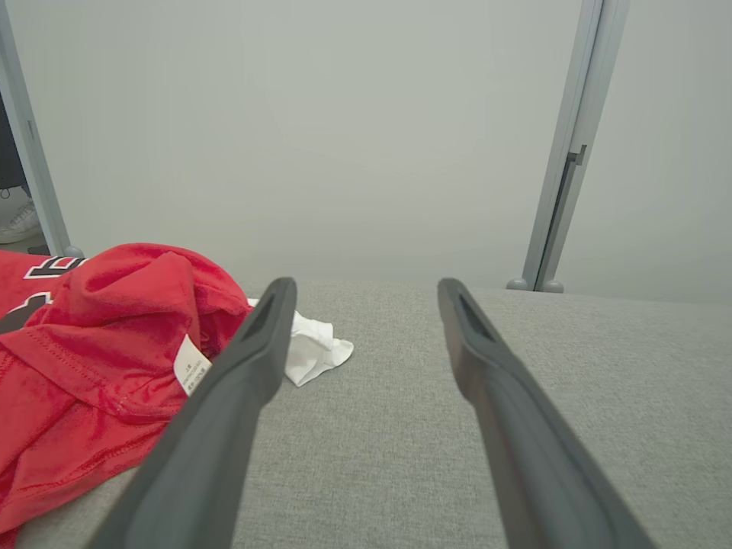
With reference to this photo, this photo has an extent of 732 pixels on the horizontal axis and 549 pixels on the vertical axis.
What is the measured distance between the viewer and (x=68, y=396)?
23.1 centimetres

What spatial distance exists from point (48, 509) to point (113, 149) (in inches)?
28.02

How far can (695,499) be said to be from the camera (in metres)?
0.201

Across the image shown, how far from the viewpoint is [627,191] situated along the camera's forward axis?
62.9 cm

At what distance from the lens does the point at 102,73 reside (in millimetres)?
650

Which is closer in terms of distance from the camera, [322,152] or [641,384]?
[641,384]

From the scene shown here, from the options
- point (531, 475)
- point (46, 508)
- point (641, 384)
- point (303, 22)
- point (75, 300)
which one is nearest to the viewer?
point (531, 475)

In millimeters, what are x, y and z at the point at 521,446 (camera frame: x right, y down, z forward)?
(25, 28, 60)

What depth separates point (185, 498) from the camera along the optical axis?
0.056 m

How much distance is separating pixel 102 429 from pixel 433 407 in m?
0.214

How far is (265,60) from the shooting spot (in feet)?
2.000

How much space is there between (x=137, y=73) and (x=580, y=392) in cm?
80.4

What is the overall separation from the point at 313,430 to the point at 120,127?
0.718 m

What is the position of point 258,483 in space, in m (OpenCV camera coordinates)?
(-0.061, 0.120, 0.217)

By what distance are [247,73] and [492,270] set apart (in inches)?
22.38

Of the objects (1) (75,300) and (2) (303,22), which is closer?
(1) (75,300)

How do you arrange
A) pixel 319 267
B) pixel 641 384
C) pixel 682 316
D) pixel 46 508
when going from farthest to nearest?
pixel 319 267 > pixel 682 316 > pixel 641 384 > pixel 46 508

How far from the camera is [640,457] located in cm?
22.7

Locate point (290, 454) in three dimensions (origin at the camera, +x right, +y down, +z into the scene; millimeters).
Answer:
(-46, 112, 233)

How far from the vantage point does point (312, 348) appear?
0.282 meters

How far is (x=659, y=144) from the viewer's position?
1.929 ft

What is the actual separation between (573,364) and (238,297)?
27.3cm

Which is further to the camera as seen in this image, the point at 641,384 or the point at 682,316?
the point at 682,316
